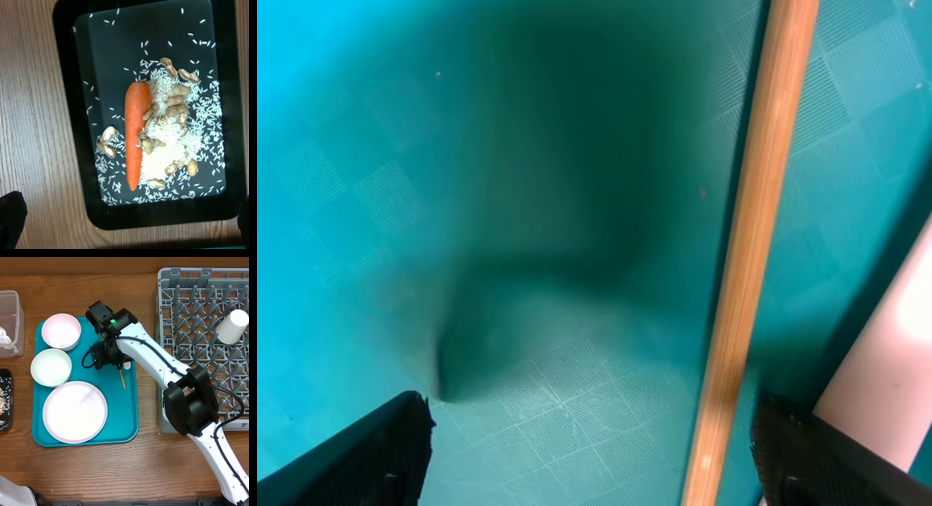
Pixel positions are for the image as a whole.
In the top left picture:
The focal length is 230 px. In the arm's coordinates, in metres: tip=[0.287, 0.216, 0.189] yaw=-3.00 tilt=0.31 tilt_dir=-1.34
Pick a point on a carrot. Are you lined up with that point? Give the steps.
Carrot: pixel (135, 135)
Where the gripper would land: (136, 133)
Offset right in the image ≈ 0.000 m
Offset up in the image ≈ -0.003 m
Image right, in the arm's axes = (cos(yaw), sin(yaw)) = (cos(-3.00), sin(-3.00)) = (-0.990, -0.141)
Image up, in the arm's axes = (-sin(yaw), cos(yaw)) = (0.141, -0.990)
Move = offset right × image right + offset up × image up = 0.000 × (-0.990, -0.141) + (-0.003) × (0.141, -0.990) = (0.000, 0.003) m
Goal = tip + move = (0.287, 0.216) + (0.000, 0.003) = (0.287, 0.219) m
Length of the move = √(0.000² + 0.003²) = 0.003 m
Lined up (within 0.02 m)? 0.003 < 0.02, so yes
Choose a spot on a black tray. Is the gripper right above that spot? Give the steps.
Black tray: pixel (77, 104)
Where the gripper would land: (136, 133)
Offset right in the image ≈ -0.074 m
Offset up in the image ≈ 0.032 m
Image right, in the arm's axes = (cos(yaw), sin(yaw)) = (cos(-3.00), sin(-3.00)) = (-0.990, -0.141)
Image up, in the arm's axes = (-sin(yaw), cos(yaw)) = (0.141, -0.990)
Move = offset right × image right + offset up × image up = -0.074 × (-0.990, -0.141) + 0.032 × (0.141, -0.990) = (0.078, -0.021) m
Goal = tip + move = (0.287, 0.216) + (0.078, -0.021) = (0.365, 0.195) m
Length of the move = √(0.078² + (-0.021)²) = 0.081 m
Lined up (within 0.02 m)? 0.081 ≥ 0.02, so no
